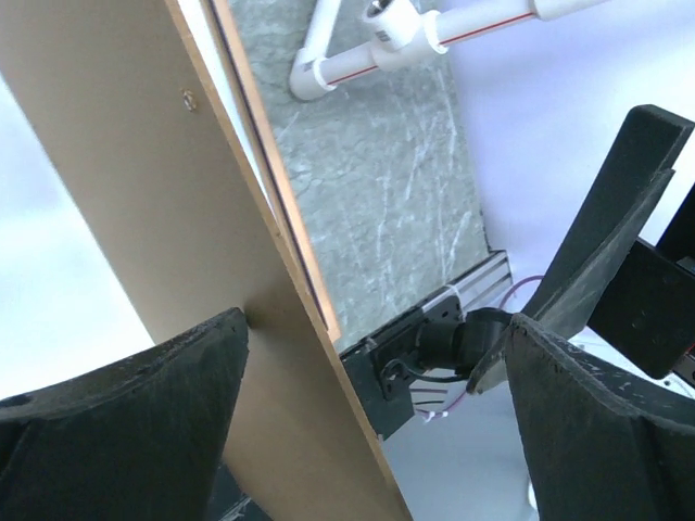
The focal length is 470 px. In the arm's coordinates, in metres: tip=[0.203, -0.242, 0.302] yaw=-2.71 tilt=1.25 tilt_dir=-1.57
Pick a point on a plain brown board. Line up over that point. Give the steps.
Plain brown board: pixel (116, 107)
Going straight down, the gripper lands at: (64, 324)
Offset right in the picture ~ -0.061 m (measured parallel to the ground, though from here the point appears right of the landing spot)
Offset up in the picture ~ 0.063 m
Picture right, in the arm's axes = (cos(yaw), sin(yaw)) = (cos(-2.71), sin(-2.71)) = (-0.908, -0.418)
Picture up, in the arm's axes = (-sin(yaw), cos(yaw)) = (0.418, -0.908)
Move = offset right * picture right + offset up * picture up = -0.061 * (-0.908, -0.418) + 0.063 * (0.418, -0.908) = (0.082, -0.032) m
New position = tip + move = (0.203, -0.242) + (0.082, -0.032) = (0.285, -0.274) m
Distance to move = sqrt(0.082**2 + (-0.032)**2) = 0.088 m
Lined up already (within 0.02 m)? 0.088 >= 0.02, so no
